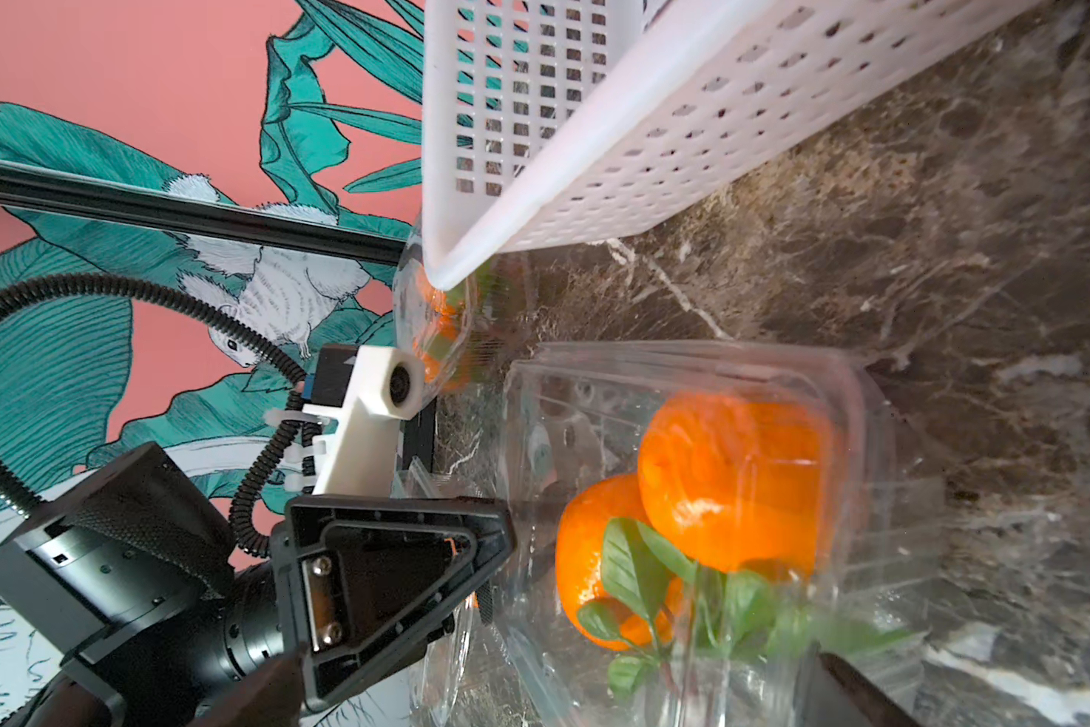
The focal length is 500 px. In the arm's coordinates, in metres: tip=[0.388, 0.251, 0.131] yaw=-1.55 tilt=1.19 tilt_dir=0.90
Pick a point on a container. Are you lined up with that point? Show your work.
Container: at (635, 63)
Where the gripper would land, going straight down: (902, 611)
Error right in the picture: about 0.025 m (measured parallel to the ground, though from here the point appears left of the landing spot)
Error up in the picture: about 0.105 m
Picture right, in the arm's axes = (cos(yaw), sin(yaw)) = (cos(-1.55), sin(-1.55)) = (0.021, -1.000)
Picture up, in the arm's axes = (-sin(yaw), cos(yaw)) = (1.000, 0.021)
Move = error right * picture right + error up * picture up = 0.025 * (0.021, -1.000) + 0.105 * (1.000, 0.021) = (0.106, -0.023) m
Goal = tip + move = (0.388, 0.251) + (0.106, -0.023) = (0.494, 0.228) m
Distance to move = sqrt(0.106^2 + (-0.023)^2) = 0.108 m
Lined up (within 0.02 m)? 0.108 >= 0.02, so no
